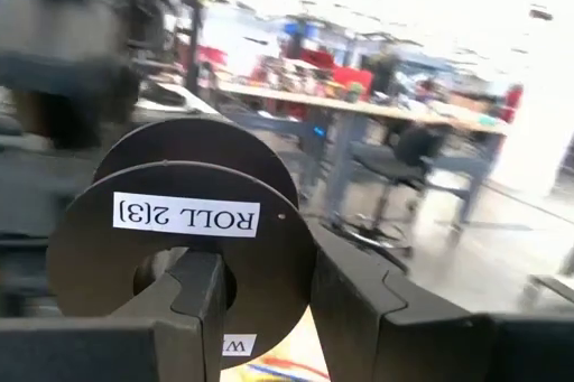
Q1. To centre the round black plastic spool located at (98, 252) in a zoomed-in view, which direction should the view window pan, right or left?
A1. Left

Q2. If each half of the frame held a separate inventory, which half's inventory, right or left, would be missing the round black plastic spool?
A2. Right

